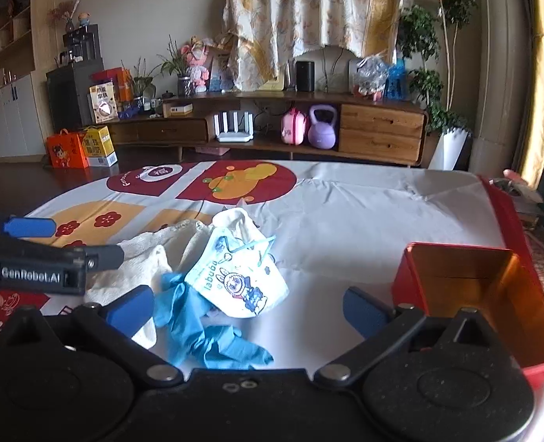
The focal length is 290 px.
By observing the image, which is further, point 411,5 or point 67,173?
point 67,173

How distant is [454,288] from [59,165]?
268.9 centimetres

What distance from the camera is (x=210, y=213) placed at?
47.2 centimetres

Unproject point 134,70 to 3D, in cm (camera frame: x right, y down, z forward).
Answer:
(-107.2, -120.5, 191.6)

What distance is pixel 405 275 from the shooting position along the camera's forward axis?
0.282 m

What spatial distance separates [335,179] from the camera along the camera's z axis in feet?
1.901

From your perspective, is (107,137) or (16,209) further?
(107,137)

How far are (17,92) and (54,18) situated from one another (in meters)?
0.866

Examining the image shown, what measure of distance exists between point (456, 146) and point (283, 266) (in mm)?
1589

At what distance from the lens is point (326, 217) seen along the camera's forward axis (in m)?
0.460

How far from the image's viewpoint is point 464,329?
0.082 m

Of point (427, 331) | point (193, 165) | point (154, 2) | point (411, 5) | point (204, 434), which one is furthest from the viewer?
point (154, 2)

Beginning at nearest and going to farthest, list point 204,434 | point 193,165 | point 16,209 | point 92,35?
point 204,434, point 193,165, point 16,209, point 92,35

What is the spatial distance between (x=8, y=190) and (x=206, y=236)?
2535mm

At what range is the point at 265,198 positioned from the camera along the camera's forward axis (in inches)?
20.22

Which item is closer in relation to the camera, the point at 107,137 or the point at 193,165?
the point at 193,165

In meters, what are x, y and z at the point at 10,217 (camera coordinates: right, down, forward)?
(-0.219, -0.002, 0.173)

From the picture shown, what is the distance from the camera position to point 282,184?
0.558 m

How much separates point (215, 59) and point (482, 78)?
1711mm

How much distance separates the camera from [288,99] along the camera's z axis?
156.7cm

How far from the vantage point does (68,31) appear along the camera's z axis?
1674 mm

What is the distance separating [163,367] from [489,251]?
37.3 centimetres

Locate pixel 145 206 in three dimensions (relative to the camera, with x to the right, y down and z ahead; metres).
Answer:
(-0.229, -0.026, 0.497)
